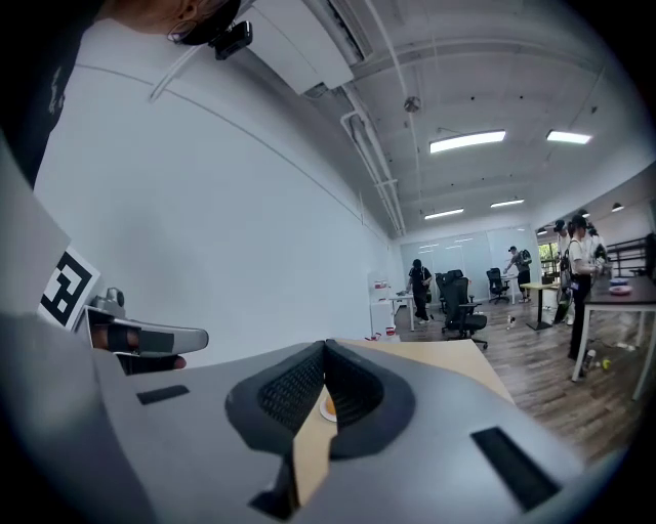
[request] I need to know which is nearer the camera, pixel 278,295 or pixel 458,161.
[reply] pixel 278,295
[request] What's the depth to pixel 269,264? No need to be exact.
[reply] 0.8 meters
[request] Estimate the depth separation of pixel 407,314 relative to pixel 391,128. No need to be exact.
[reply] 2.0 meters
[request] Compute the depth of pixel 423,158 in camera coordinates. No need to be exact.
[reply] 2.6 meters
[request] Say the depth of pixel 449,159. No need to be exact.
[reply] 2.5 meters
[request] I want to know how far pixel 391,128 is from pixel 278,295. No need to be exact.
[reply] 2.8 meters
